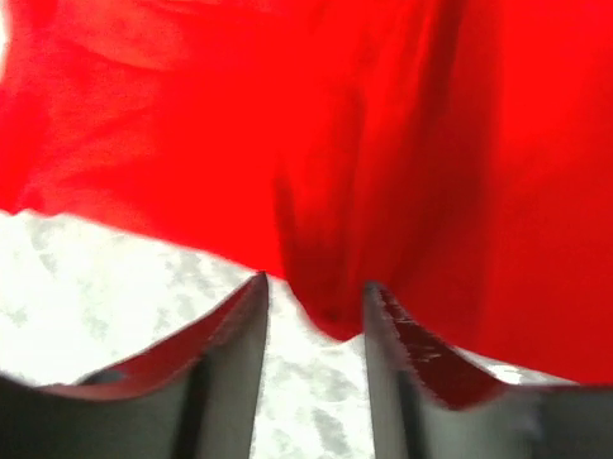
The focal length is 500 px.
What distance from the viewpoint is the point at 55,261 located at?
0.950 ft

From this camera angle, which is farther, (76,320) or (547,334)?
(76,320)

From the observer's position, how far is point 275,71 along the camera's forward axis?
19.4 cm

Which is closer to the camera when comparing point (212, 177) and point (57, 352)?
point (212, 177)

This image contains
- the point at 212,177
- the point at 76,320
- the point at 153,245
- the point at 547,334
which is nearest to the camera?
the point at 547,334

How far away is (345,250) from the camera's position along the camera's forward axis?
18.2 centimetres

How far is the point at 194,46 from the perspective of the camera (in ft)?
0.694

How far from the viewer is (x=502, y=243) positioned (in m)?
0.164

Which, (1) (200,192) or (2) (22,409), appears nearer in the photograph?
(2) (22,409)

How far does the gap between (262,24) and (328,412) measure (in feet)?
0.525

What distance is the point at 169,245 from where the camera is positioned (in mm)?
245

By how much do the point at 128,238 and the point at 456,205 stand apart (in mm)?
168

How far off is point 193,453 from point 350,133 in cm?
13.2

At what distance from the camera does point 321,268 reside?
18.6 cm

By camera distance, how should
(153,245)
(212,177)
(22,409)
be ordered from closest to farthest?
(22,409) < (212,177) < (153,245)

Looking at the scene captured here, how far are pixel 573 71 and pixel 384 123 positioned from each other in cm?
6.2

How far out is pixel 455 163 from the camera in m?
0.171

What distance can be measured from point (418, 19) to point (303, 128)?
0.185ft

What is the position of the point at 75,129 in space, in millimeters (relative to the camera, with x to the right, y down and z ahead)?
(-115, -50, 252)

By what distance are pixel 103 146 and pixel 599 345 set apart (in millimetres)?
222

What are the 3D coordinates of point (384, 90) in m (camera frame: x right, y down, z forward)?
(0.028, -0.050, 0.176)

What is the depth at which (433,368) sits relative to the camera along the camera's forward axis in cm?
8.1

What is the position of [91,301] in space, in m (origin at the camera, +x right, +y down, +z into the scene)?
(-0.117, 0.039, 0.277)
